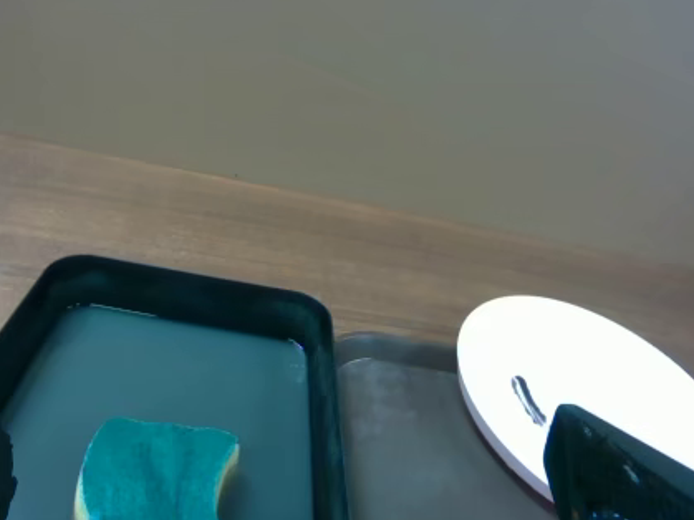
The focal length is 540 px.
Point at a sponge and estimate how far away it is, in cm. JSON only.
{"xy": [156, 474], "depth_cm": 24.0}
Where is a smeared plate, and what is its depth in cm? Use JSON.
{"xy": [585, 385], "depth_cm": 38.5}
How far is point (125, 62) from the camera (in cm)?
57.2
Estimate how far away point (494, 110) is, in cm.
57.7
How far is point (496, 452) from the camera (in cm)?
33.1
